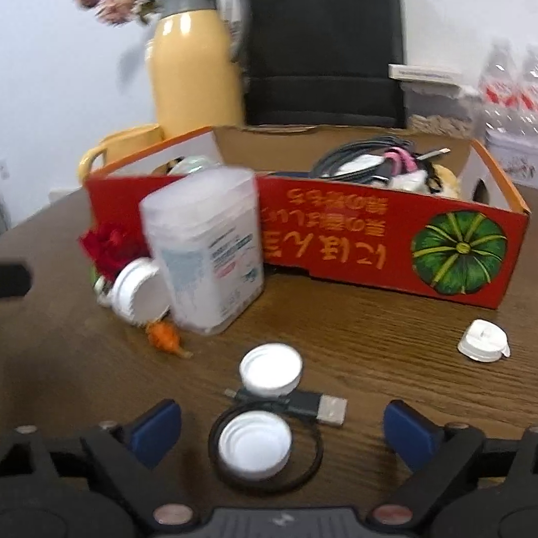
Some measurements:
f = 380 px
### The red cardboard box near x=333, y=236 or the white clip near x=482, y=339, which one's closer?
The white clip is the nearer one.

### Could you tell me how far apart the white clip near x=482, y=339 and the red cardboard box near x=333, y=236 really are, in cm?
approx 11.1 cm

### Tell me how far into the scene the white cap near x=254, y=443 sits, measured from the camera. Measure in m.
That's 0.153 m.

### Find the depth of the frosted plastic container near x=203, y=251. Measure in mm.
Around 187 mm.

